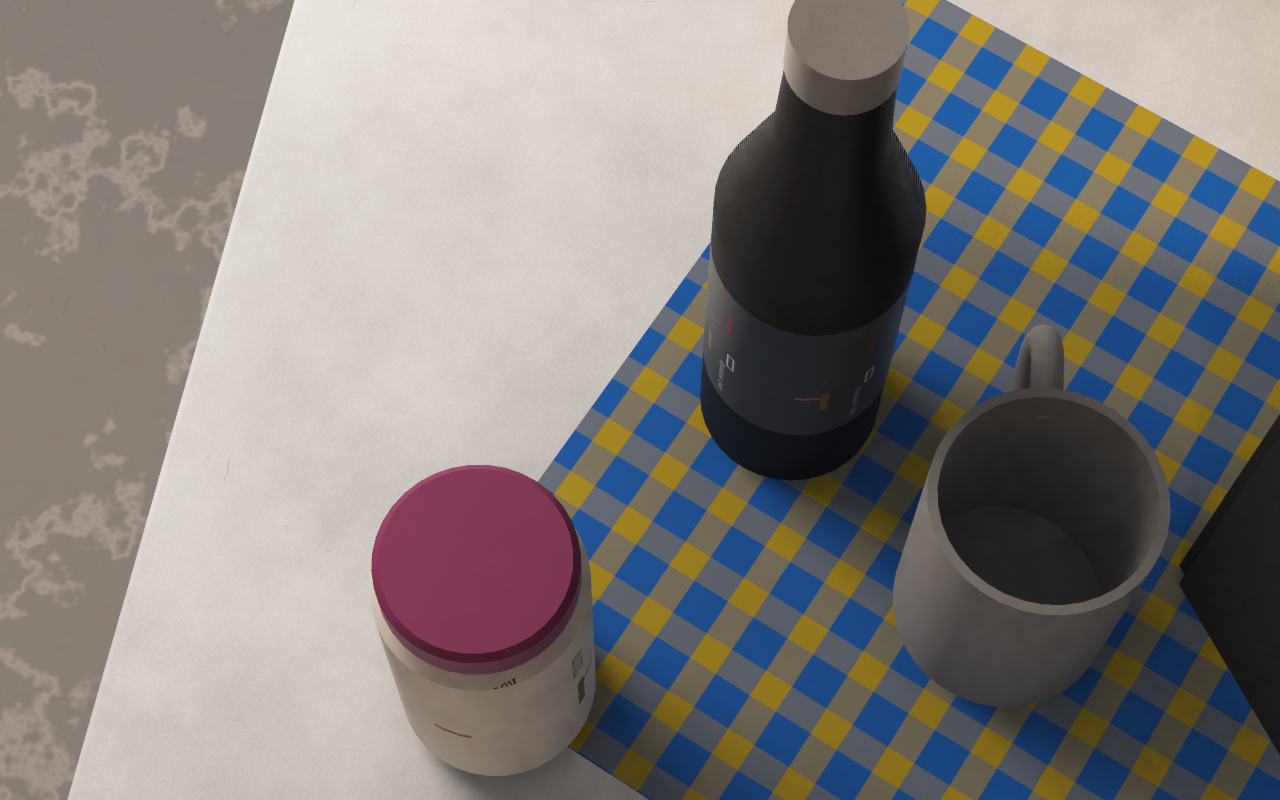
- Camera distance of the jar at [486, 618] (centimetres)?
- Somewhere near 62.5 cm.
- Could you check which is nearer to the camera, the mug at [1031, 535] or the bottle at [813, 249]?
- The bottle sits closer.
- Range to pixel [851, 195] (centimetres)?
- About 61.7 cm.
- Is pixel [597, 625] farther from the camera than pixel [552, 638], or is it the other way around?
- The more distant is pixel [597, 625].
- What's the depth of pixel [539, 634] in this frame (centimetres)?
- Estimated at 62.4 cm.
